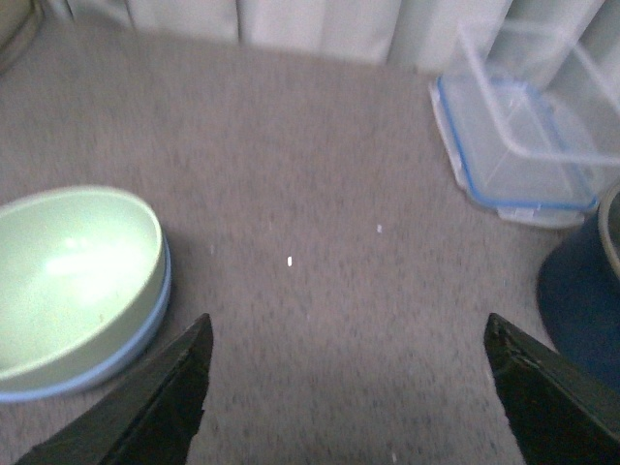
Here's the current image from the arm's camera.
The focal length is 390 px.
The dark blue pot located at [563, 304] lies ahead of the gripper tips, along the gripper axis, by 5.6 inches.
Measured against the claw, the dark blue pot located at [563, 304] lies right.
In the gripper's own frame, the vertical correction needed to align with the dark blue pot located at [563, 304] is 4.4 inches down.
